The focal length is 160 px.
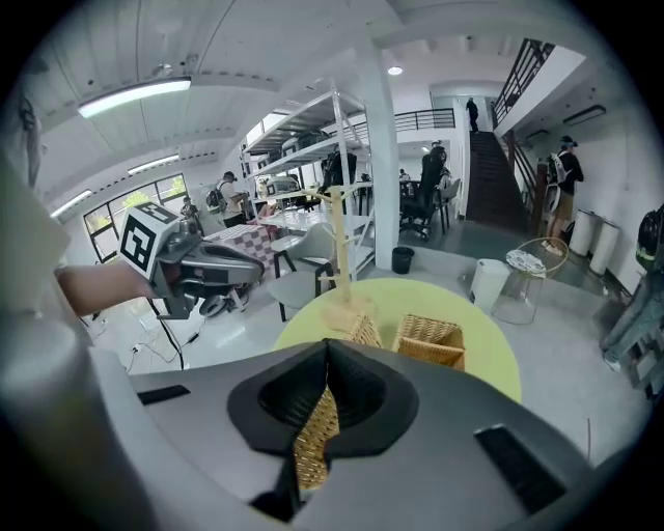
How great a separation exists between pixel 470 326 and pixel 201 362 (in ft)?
5.905

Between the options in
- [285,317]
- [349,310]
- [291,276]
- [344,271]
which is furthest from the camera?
[285,317]

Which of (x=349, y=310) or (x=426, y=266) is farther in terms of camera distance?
(x=426, y=266)

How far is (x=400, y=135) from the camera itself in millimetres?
4964

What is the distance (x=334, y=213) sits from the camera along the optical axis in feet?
1.071

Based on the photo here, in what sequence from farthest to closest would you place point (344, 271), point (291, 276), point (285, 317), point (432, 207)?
point (432, 207), point (285, 317), point (291, 276), point (344, 271)

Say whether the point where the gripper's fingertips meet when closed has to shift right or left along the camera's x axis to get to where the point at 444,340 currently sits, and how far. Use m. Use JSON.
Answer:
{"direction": "right", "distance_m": 0.260}

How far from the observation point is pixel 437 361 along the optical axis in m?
0.242

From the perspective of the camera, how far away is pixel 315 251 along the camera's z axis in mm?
1169

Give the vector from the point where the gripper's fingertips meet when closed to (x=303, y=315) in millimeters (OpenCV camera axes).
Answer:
(-74, 110, 355)

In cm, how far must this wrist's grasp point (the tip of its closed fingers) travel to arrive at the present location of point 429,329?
29.9

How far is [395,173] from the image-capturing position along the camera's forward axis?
145.7cm

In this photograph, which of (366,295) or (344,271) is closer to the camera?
(344,271)

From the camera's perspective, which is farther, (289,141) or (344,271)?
(289,141)

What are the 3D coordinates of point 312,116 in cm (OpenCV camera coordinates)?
(-18.8, -159.0, 133.7)

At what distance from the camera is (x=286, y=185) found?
2020 millimetres

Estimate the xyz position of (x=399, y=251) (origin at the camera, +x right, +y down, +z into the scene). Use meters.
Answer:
(0.839, -0.132, 1.790)

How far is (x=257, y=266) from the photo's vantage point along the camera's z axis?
20.1 centimetres

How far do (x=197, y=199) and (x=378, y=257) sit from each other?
16.604ft

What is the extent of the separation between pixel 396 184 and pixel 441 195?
0.809 metres

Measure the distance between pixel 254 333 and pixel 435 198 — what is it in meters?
2.537

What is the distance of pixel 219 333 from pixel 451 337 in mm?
1793

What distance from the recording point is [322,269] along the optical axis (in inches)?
35.40

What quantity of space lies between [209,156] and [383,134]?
5266 mm

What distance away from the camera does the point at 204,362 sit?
3.315ft

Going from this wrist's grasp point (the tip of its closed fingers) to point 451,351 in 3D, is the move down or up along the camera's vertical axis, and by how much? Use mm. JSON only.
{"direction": "down", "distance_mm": 101}

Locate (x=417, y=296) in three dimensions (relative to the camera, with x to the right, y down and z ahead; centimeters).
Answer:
(28.3, 10.9, 46.3)
